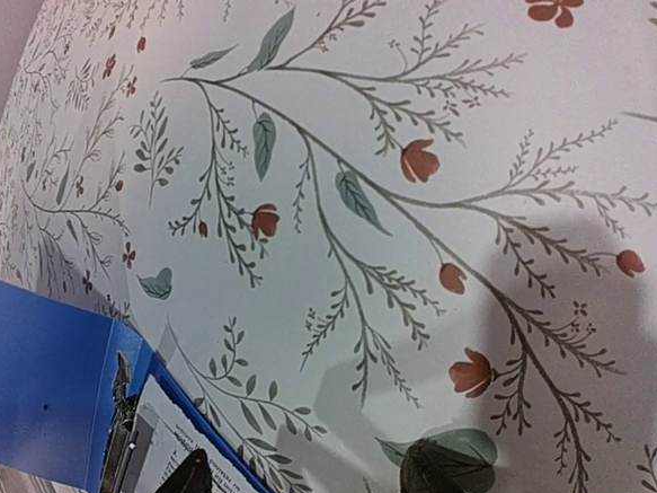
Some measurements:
<question>Which side should I shove the metal clip near 120,433 from, right or left, so it slides out of the frame across the more distant side edge?
(1) right
(2) left</question>
<answer>(2) left</answer>
<question>If the gripper moves right in the camera's view, relative to the metal clip near 120,433 is it heading toward it or away from it?
(1) toward it
(2) away from it</question>
<answer>(2) away from it</answer>
<question>Swinging the camera right or left would put the blue cover near 18,383 closer to the centre of view. Which is it?
(1) right
(2) left</question>
<answer>(2) left</answer>
